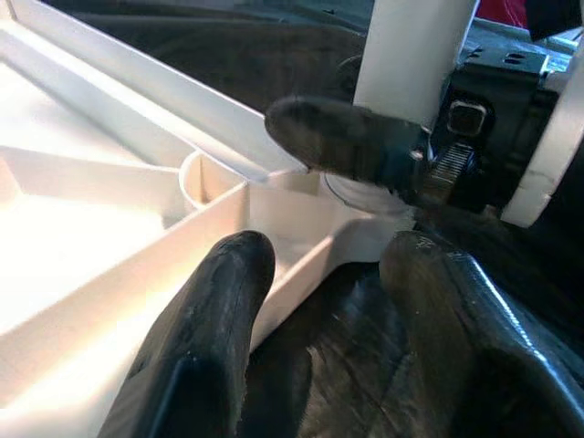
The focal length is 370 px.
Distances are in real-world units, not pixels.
Prompt: Please estimate how far pixel 439,29 lies from pixel 234,161.
Response: ~13.0 centimeters

Prompt: Please estimate how far pixel 354,115 lies from pixel 395,140.
Response: ~1.9 centimeters

Prompt: Please estimate how far pixel 244,68 lies from pixel 67,388.
Response: ~34.1 centimeters

Prompt: What's the depth to pixel 354,115?
Response: ~13.5 centimeters

